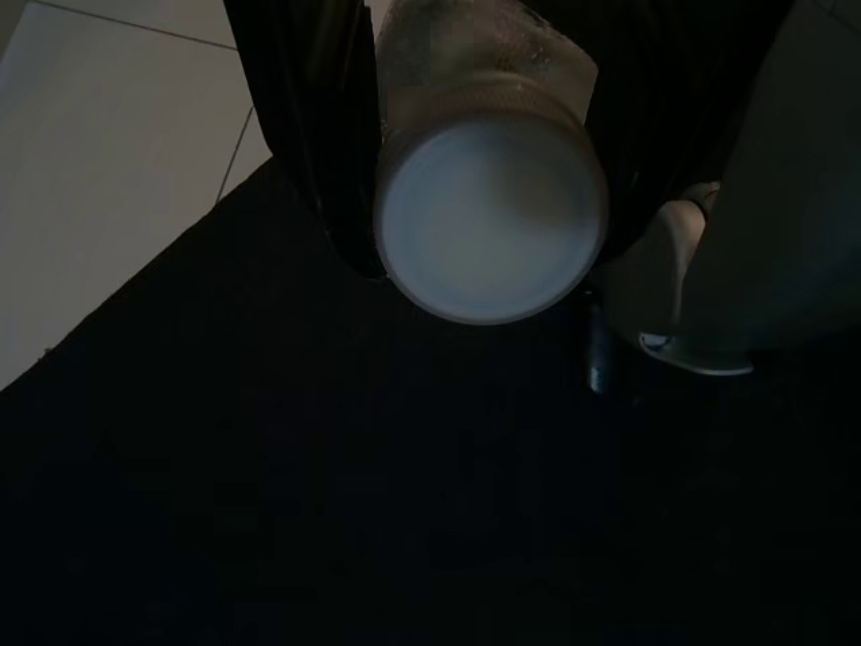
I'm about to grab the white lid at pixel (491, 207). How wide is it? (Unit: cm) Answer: Somewhere near 3.4 cm.
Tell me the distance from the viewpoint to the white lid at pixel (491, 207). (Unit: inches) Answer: It's 3.1 in away.
